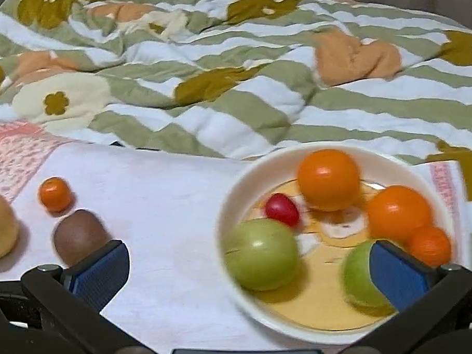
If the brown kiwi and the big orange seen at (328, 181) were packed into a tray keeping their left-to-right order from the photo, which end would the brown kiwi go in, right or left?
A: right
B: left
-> B
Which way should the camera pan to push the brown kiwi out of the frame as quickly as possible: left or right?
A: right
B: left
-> A
